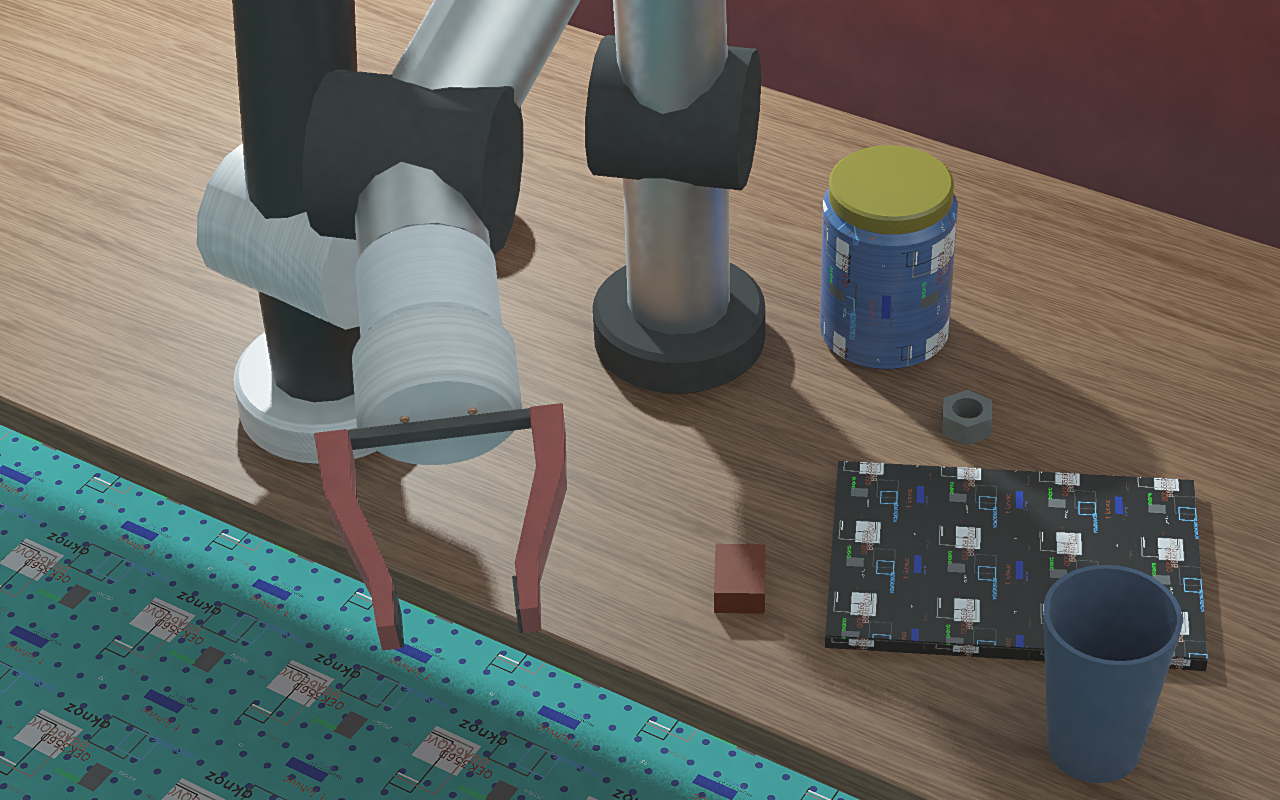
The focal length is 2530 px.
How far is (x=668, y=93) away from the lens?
5.165 ft

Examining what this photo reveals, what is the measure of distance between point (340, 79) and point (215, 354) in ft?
1.488

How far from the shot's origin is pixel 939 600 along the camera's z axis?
5.092 feet

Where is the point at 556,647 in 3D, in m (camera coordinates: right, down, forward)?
(-0.051, 0.152, 1.558)

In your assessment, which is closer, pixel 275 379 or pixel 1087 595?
pixel 1087 595

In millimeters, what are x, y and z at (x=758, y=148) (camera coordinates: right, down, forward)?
(90, -191, 1923)

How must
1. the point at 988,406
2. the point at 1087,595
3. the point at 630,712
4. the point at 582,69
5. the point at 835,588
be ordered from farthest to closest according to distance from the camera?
1. the point at 630,712
2. the point at 582,69
3. the point at 988,406
4. the point at 835,588
5. the point at 1087,595

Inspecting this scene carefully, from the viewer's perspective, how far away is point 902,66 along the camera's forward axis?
2.024m

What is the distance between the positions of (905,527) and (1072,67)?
1.648 ft

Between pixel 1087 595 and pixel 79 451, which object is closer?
pixel 1087 595

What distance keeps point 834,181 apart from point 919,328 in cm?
11.8

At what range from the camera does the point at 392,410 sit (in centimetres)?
125.7

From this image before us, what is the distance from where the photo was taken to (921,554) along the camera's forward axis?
5.190 ft

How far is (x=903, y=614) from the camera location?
1.544m

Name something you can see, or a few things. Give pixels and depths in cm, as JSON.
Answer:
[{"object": "nut", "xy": [970, 425], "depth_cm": 165.9}, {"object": "cup", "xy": [1102, 692], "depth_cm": 139.1}]

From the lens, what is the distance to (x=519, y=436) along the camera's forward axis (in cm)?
168.9

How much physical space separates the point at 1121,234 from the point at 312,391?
0.600 meters

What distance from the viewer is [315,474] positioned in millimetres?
1667
